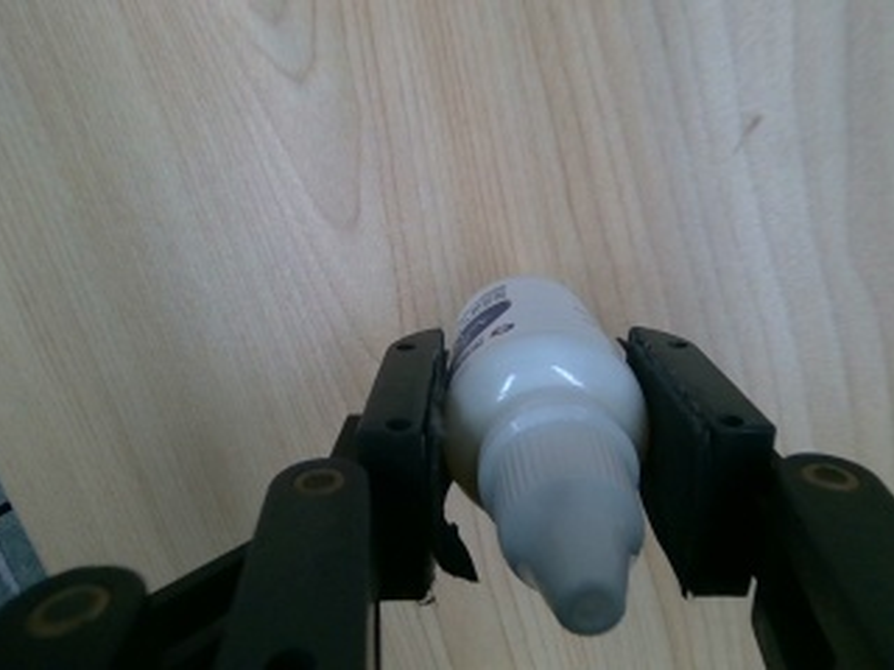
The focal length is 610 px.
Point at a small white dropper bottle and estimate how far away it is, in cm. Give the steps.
Pixel: (537, 420)
Edges: (450, 453), (640, 458)
Size in pixels = √((640 − 450)² + (458 − 453)²) = 190 px
True size ≈ 2.5 cm
Depth = focal length × true size / size in pixels = 610 × 2.5 / 190 = 8.0 cm
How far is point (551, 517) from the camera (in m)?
0.063
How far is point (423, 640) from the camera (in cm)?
18.5
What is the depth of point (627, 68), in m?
0.143
